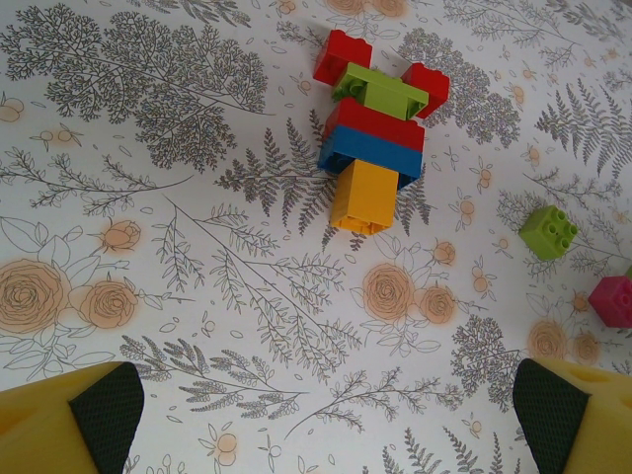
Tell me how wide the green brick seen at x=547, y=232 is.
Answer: roughly 1.5 in
